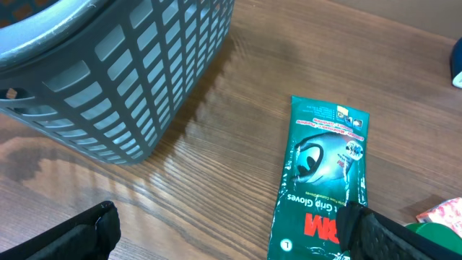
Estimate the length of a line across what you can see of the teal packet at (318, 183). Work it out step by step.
True size ≈ 12.9 cm
Opposite edges: (282, 178), (366, 191)
Apparent size = sqrt((366 - 282)^2 + (191 - 178)^2) = 85 px
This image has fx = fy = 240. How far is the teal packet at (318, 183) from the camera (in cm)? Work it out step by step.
Distance = focal length * true size / apparent size = 240 * 12.9 / 85 = 36.4 cm
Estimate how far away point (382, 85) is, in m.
0.470
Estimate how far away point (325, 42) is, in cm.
51.5
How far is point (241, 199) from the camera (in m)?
0.352
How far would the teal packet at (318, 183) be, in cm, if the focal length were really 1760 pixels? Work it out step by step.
Distance = focal length * true size / apparent size = 1760 * 12.9 / 85 = 267.1 cm
